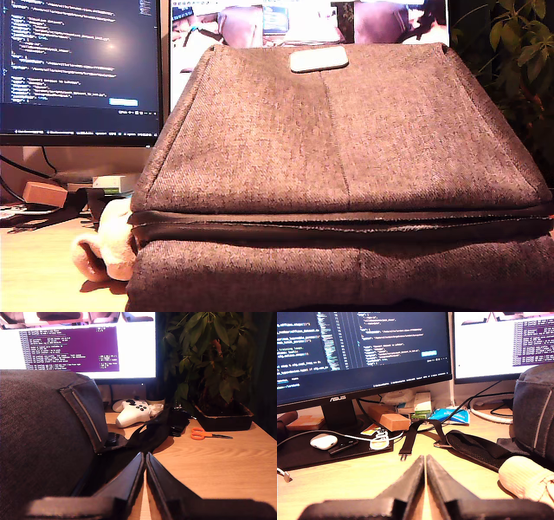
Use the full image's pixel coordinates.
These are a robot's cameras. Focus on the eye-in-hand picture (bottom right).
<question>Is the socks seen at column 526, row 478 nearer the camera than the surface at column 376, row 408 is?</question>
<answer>yes</answer>
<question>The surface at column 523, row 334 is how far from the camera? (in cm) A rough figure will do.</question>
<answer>53 centimeters</answer>
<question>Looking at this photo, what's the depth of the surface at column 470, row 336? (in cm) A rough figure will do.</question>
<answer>54 centimeters</answer>
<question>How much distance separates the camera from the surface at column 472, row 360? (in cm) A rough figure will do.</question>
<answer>56 centimeters</answer>
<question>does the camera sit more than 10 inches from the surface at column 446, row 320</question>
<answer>yes</answer>
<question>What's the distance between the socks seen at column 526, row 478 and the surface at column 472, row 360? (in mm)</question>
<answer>379 millimeters</answer>
